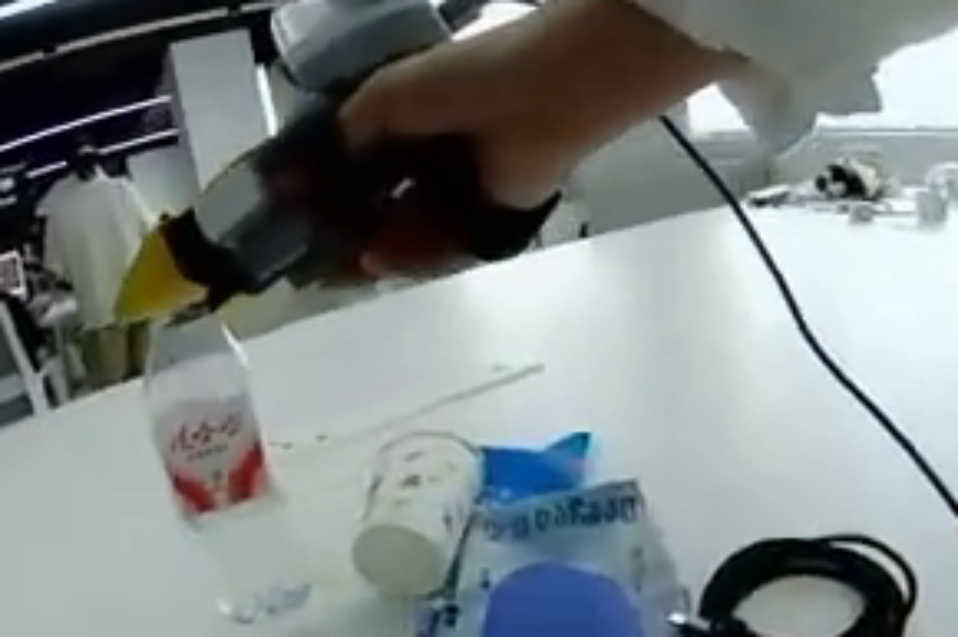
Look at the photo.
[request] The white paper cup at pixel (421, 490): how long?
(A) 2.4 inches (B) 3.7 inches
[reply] B
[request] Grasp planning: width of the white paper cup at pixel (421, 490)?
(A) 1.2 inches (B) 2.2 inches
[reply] B
